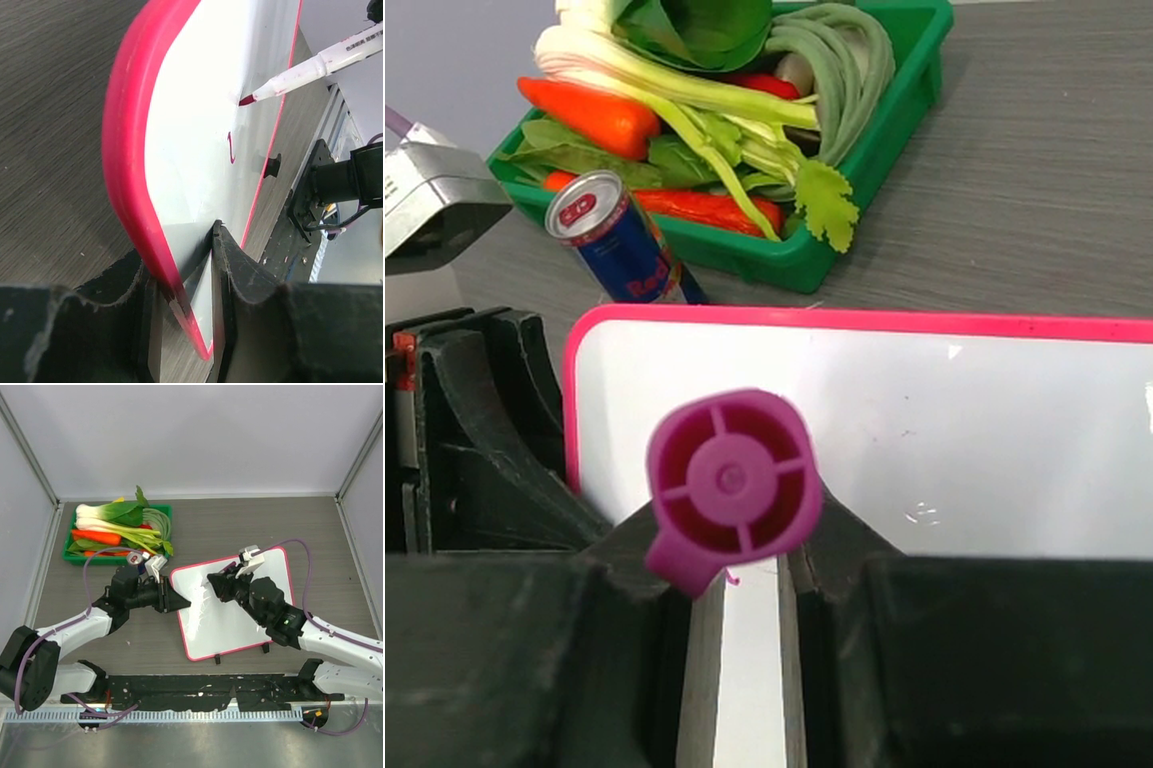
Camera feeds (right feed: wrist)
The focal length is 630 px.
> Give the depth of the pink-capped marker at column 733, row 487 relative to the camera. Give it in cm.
6.1
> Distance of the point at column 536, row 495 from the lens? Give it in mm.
218
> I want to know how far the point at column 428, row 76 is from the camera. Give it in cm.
62.2
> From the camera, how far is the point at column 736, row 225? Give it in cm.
42.6
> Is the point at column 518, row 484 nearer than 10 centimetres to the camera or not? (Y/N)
N
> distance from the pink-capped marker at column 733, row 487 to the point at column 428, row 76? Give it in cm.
73.0
